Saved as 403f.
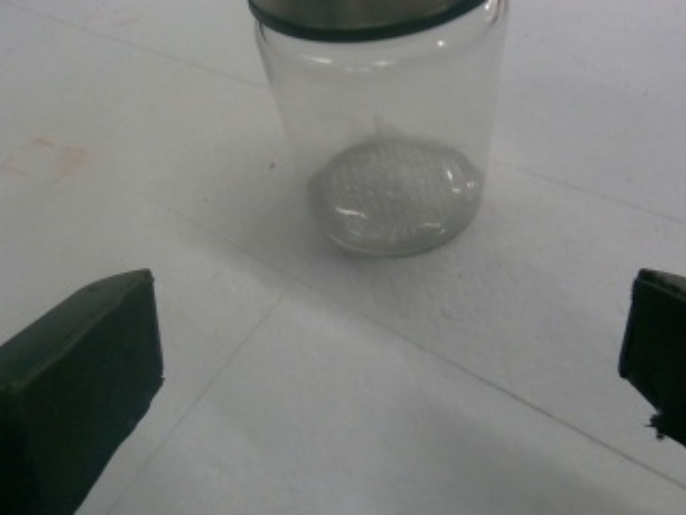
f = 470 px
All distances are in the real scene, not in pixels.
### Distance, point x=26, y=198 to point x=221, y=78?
About 12.2 centimeters, straight-line.

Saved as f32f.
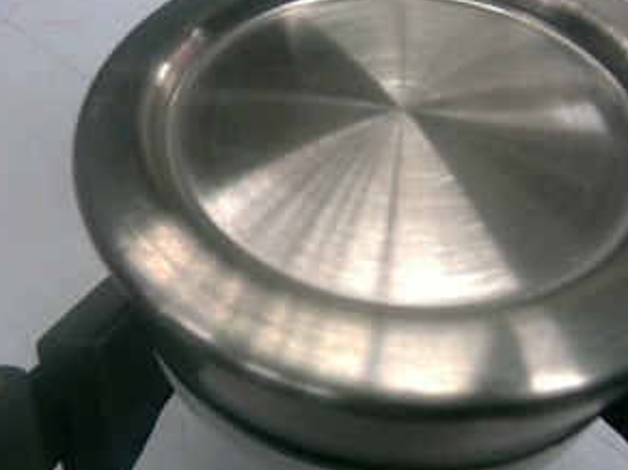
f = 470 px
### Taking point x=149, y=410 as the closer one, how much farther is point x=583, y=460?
That's about 4.3 centimeters.

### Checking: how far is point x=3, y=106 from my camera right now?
Maybe 22.4 centimeters.

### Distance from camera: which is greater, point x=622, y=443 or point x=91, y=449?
Looks like point x=622, y=443.

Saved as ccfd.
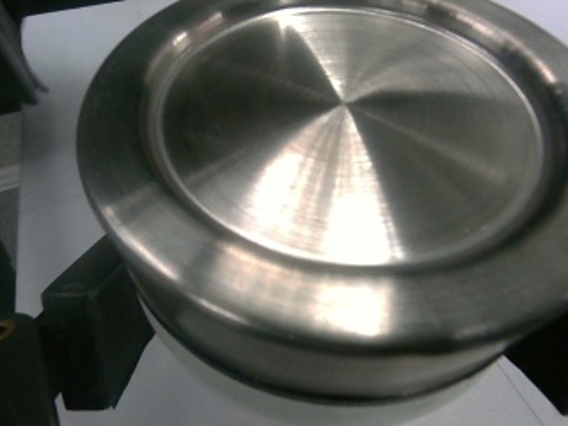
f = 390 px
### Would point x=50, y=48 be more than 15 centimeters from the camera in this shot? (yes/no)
yes

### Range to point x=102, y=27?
35.8 centimeters.

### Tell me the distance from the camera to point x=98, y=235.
21.6 centimeters.

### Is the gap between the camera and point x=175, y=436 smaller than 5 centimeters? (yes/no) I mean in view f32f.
no

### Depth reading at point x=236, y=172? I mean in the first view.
Maybe 22.3 centimeters.

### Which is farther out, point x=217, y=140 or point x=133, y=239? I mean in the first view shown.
I think point x=217, y=140.

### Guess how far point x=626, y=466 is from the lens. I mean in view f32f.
12.2 centimeters, roughly.

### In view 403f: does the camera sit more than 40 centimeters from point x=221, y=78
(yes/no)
no

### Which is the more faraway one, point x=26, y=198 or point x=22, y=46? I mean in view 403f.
I think point x=22, y=46.

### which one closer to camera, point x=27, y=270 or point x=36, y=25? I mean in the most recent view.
It's point x=27, y=270.

